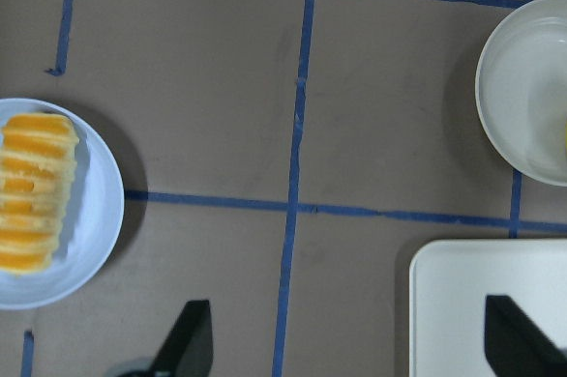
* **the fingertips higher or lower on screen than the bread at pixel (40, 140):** lower
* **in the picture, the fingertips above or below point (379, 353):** above
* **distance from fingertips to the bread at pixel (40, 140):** 14.5 in
